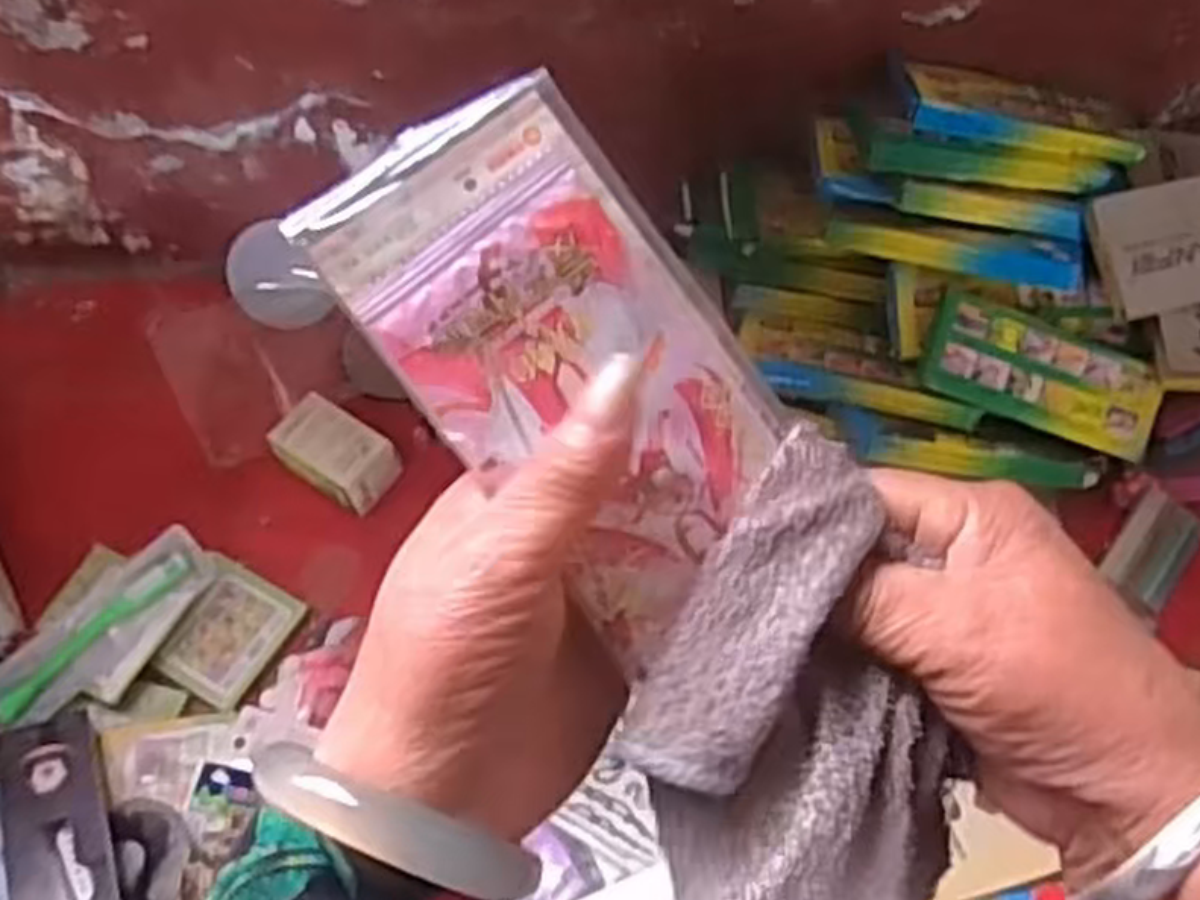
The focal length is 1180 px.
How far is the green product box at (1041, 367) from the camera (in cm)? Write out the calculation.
Endpoints: (927, 335), (1157, 416)
True span: about 17.6 cm
Span in pixels = sqrt((1157 - 927)^2 + (416 - 335)^2) = 244 px
Distance = focal length * true span / span in pixels = 1180 * 17.6 / 244 = 85.1 cm
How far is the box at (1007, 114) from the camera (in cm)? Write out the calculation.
Endpoints: (909, 98), (1142, 142)
True span: about 16.8 cm
Span in pixels = sqrt((1142 - 909)^2 + (142 - 98)^2) = 237 px
Distance = focal length * true span / span in pixels = 1180 * 16.8 / 237 = 83.6 cm
